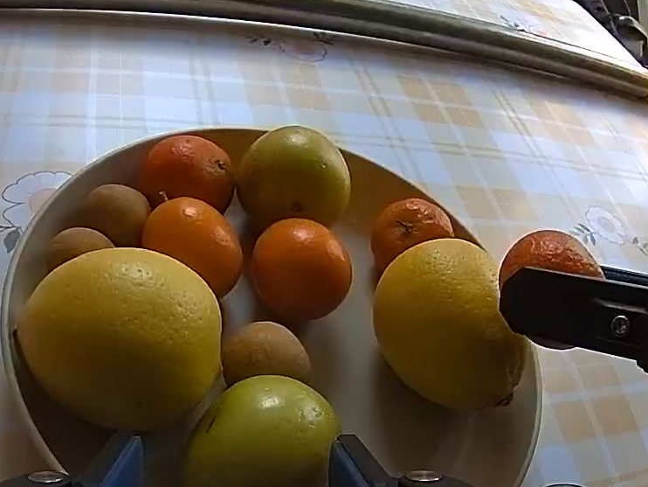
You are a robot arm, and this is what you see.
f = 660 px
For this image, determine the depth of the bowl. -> roughly 21.8cm
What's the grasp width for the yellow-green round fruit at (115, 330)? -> roughly 5.7cm
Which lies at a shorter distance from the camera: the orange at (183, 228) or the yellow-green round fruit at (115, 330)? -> the yellow-green round fruit
